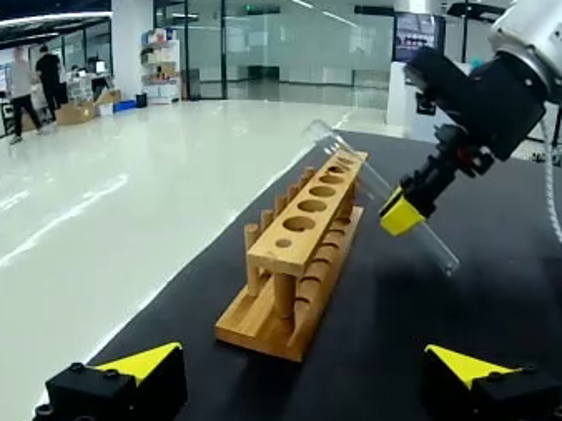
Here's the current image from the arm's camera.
Q1. Who's closer to the camera, the point at column 527, row 10 or the point at column 42, row 366?
A1. the point at column 527, row 10

Q2. Which object, the point at column 235, row 277 or the point at column 369, row 420, has more distance to the camera?
A2. the point at column 235, row 277

Q3. Estimate the true distance between the point at column 55, row 207 and the rack at column 301, row 253. A rough figure will do.
A3. 3.07 meters

